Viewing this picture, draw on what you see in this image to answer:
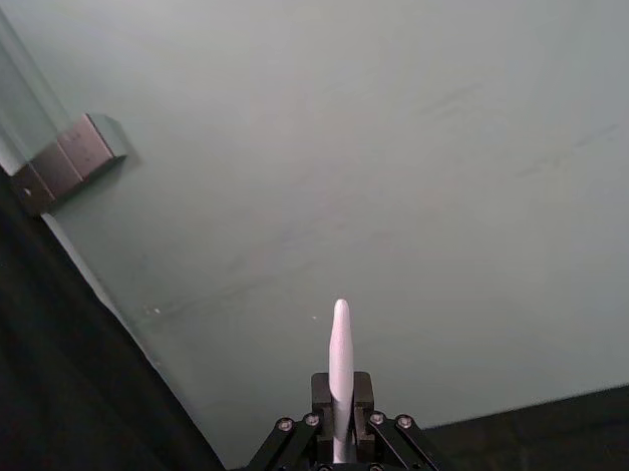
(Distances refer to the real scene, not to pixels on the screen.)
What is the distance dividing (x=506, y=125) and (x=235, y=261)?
0.516m

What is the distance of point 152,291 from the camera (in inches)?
32.93

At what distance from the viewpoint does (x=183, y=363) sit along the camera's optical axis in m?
0.881

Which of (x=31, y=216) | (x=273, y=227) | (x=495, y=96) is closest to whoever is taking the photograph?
(x=495, y=96)

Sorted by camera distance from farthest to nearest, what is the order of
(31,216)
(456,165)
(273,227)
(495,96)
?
(31,216)
(273,227)
(456,165)
(495,96)

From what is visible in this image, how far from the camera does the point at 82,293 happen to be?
0.826 m

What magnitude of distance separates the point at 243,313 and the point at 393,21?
22.80 inches

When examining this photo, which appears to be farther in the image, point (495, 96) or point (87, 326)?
point (87, 326)

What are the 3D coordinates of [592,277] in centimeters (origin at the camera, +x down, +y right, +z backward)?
(6.5, 43.6, -61.5)

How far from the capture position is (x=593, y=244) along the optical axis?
1.966 ft

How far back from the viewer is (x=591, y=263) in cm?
60.9

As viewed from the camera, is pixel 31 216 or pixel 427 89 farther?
pixel 31 216

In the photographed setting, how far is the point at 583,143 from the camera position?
0.562 m

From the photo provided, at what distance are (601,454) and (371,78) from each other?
52.3 cm

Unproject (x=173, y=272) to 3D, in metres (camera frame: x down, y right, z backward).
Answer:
(0.075, -0.290, -0.806)

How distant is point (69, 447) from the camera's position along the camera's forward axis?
2.570ft

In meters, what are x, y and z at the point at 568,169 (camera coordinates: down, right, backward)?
(-0.097, 0.372, -0.576)

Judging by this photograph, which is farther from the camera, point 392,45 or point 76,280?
point 76,280

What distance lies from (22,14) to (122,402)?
2.545 ft

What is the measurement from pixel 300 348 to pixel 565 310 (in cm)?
47.3

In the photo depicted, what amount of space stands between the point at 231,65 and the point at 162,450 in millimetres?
817

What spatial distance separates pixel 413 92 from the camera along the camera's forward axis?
1.946 feet

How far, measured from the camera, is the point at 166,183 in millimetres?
743
